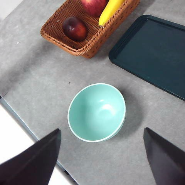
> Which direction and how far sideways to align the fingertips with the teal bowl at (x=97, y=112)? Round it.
Left by 1 centimetre
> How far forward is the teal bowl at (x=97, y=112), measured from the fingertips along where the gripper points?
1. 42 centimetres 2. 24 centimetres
2
